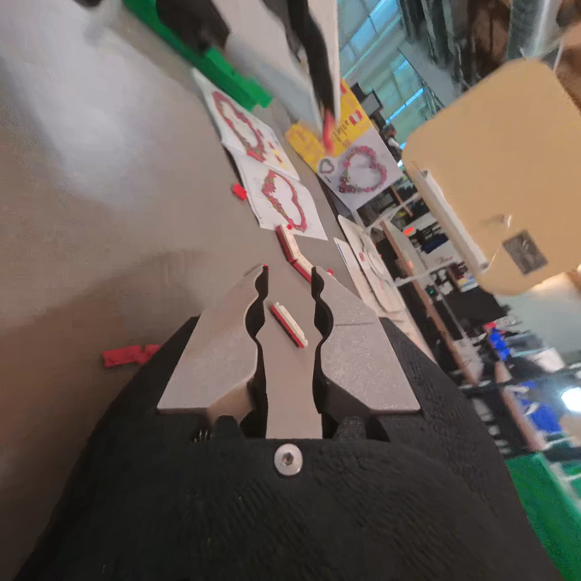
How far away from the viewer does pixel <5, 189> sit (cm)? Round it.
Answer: 12 cm
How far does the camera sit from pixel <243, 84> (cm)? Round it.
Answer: 36 cm
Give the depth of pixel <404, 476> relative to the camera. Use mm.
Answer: 47 mm
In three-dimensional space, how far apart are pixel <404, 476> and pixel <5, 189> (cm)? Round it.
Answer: 20 cm
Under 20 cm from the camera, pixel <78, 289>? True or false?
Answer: true
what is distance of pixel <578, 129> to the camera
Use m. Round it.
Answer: 0.38 m
